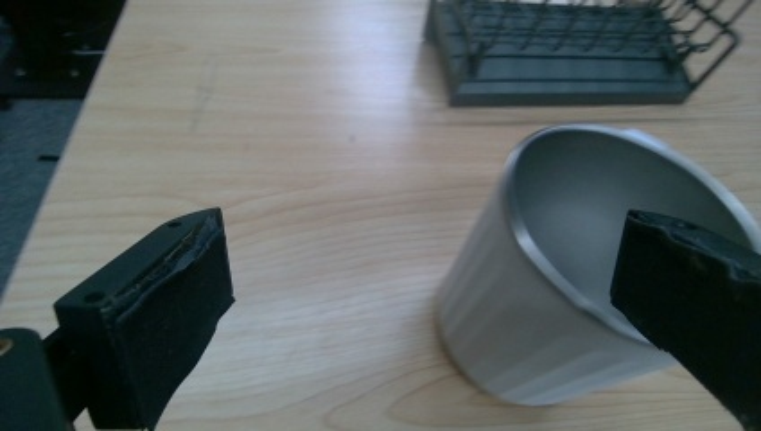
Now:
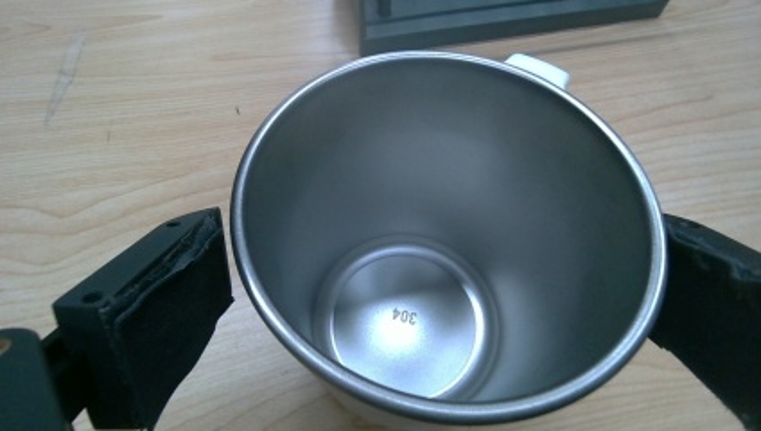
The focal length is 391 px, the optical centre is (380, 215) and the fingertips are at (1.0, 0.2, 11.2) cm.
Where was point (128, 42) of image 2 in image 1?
[254, 69]
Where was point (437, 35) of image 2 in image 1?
[509, 97]
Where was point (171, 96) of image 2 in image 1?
[295, 119]
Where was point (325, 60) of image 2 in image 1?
[419, 105]
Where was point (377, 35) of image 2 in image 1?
[466, 91]
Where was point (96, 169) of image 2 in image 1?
[239, 174]
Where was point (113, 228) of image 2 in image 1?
[258, 225]
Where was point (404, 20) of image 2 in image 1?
[487, 82]
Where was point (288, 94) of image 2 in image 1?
[392, 130]
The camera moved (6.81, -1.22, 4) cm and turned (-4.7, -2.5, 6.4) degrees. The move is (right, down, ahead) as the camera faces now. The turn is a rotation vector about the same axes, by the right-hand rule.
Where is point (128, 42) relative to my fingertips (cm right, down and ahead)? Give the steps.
In image 1: (254, 69)
Lens distortion: small
With the camera's turn undone = (254, 69) rotated by (4.7, 2.5, -6.4) degrees = (251, 48)
Shift in x = 251 - 128 = 123 px
Pixels from centre = 251 - 380 = -129 px
Depth = (focal length * move right - pixels from centre * move ahead) / shift = (391 * 6.81 - (-129) * 4) / 123 = (2662.71 - (-516)) / 123 = 3178.71 / 123 = 25.8 cm
Right of the camera: about -16.8 cm
Down from the camera: about -11.6 cm
From the fingertips = (right, down, depth) - fingertips = (-16.8, -11.6, 25.8) - (1.0, 0.2, 11.2) = (-17.8, -11.8, 14.6) cm
Between the fingers? no
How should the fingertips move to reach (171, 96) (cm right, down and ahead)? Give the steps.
In image 1: (295, 119)
Lens distortion: small
With the camera's turn undone = (295, 119) rotated by (4.7, 2.5, -6.4) degrees = (299, 95)
Shift in x = 299 - 171 = 128 px
Pixels from centre = 299 - 380 = -81 px
Depth = (focal length * move right - pixels from centre * move ahead) / shift = (391 * 6.81 - (-81) * 4) / 128 = (2662.71 - (-324)) / 128 = 2986.71 / 128 = 23.3 cm
Right of the camera: about -12.6 cm
Down from the camera: about -7.2 cm
From the fingertips = (right, down, depth) - fingertips = (-12.6, -7.2, 23.3) - (1.0, 0.2, 11.2) = (-13.6, -7.4, 12.1) cm
Between the fingers? no
